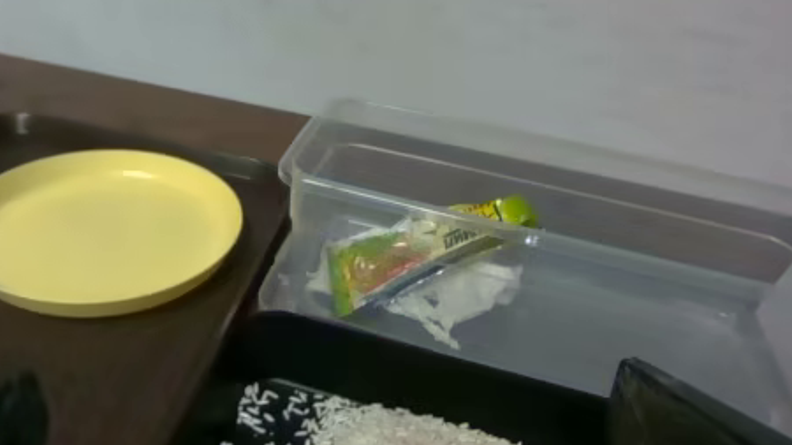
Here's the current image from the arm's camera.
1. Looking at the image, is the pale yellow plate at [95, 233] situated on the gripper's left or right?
I'm going with left.
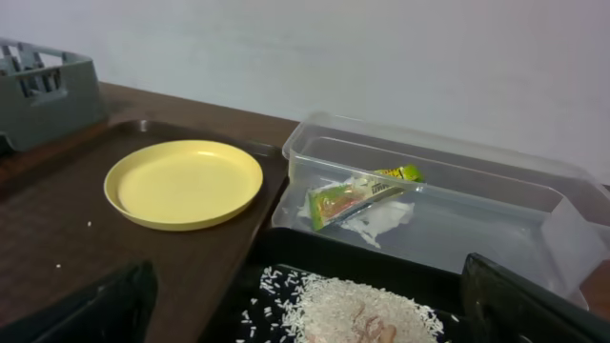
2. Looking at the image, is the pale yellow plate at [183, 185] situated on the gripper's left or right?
I'm going with left.
